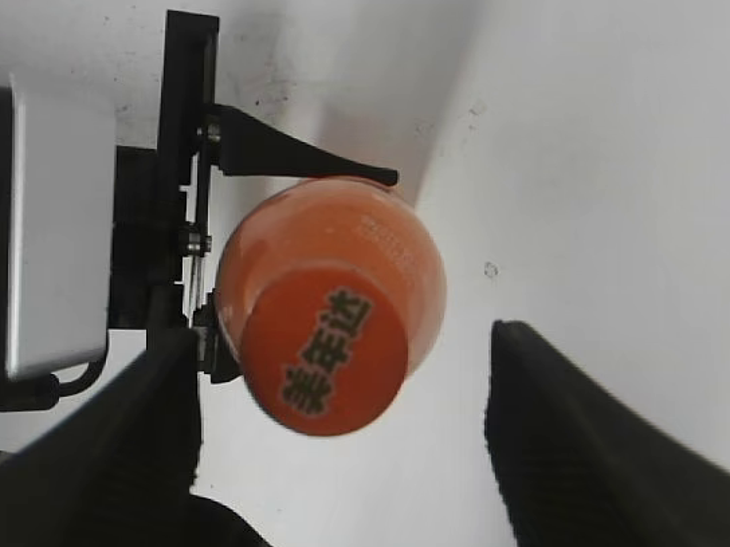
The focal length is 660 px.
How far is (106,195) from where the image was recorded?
152 millimetres

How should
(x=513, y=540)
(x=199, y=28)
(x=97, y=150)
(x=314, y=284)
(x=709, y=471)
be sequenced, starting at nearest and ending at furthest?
(x=709, y=471) < (x=314, y=284) < (x=97, y=150) < (x=199, y=28) < (x=513, y=540)

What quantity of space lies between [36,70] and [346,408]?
0.32 meters

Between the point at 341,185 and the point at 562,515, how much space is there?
0.328 feet

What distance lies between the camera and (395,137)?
0.34 meters

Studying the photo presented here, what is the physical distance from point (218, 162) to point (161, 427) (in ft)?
0.46

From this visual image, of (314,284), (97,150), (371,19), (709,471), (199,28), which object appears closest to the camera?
(709,471)

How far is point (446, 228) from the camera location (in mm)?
351

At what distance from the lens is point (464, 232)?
1.153 feet

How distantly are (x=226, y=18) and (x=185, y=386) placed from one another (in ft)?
0.91

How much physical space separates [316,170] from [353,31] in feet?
0.44

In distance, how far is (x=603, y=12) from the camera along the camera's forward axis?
0.33 meters

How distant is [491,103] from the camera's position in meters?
0.34

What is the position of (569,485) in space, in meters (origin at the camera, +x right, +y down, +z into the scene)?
(0.026, 0.027, 0.087)

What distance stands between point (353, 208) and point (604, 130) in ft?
0.77

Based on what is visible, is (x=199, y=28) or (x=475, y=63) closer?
(x=199, y=28)

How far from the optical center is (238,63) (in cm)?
34.0

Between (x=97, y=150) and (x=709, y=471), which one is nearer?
(x=709, y=471)

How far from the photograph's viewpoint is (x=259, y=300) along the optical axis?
110mm

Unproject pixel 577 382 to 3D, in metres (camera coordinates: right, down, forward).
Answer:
(0.031, 0.016, 0.097)

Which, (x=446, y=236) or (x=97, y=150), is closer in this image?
(x=97, y=150)

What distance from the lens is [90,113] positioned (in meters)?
0.15

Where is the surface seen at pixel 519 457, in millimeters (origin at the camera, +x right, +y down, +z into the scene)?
(24, 29, 106)
